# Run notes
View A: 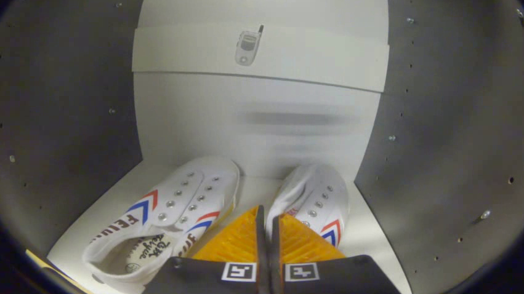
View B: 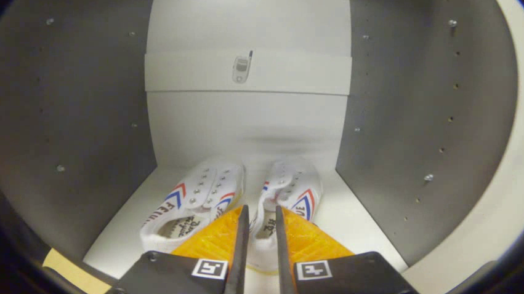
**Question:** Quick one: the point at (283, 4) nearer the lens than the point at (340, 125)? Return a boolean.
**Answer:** true

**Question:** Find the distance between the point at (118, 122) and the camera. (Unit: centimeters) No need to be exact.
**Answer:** 22

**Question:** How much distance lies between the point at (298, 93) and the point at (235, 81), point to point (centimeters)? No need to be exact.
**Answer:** 10

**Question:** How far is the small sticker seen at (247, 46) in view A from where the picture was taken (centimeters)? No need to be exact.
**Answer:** 20

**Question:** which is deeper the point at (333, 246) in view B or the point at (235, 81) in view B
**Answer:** point at (235, 81) in view B

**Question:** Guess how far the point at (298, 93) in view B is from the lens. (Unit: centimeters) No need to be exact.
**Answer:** 30

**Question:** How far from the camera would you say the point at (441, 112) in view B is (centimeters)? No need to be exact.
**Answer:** 11

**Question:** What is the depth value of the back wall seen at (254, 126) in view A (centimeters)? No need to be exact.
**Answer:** 25

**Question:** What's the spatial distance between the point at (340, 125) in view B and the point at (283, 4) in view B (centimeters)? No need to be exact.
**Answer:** 25

